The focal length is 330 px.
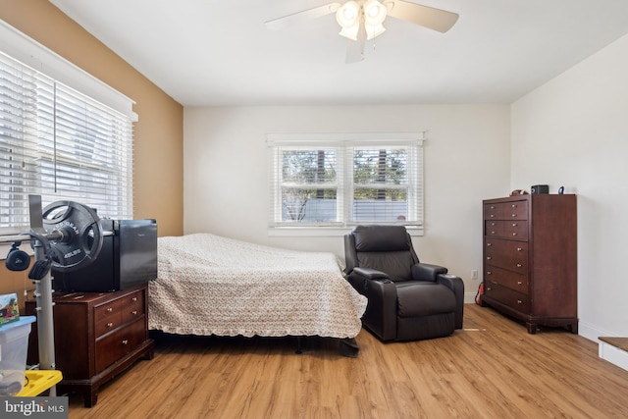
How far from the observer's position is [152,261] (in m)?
2.43

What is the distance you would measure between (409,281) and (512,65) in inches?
90.9

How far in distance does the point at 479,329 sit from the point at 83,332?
10.7ft

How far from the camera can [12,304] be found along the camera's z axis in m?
1.54

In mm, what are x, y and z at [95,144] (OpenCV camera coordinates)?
(-1763, -523, 2695)

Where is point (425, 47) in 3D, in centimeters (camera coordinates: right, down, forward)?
(93, -135, 279)

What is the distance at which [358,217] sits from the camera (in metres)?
4.24

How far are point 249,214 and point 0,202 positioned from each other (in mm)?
2538

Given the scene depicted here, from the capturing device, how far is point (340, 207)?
425 centimetres

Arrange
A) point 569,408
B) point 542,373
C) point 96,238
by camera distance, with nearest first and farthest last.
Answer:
1. point 96,238
2. point 569,408
3. point 542,373

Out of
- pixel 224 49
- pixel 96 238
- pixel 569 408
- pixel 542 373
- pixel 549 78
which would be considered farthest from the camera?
pixel 549 78

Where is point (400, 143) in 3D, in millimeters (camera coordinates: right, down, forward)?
(1098, -831, 4219)

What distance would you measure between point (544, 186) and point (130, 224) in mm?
3777

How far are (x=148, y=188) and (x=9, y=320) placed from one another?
2.08 meters

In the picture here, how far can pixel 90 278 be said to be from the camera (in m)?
2.12

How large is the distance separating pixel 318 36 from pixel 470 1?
1.08 m

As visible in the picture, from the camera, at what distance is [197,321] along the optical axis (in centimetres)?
264

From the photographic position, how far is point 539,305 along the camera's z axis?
3117 mm

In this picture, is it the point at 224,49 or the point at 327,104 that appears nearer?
the point at 224,49

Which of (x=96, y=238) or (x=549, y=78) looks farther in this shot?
(x=549, y=78)

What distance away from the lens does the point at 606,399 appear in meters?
2.00

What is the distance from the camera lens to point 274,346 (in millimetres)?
2828

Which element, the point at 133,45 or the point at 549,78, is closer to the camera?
the point at 133,45
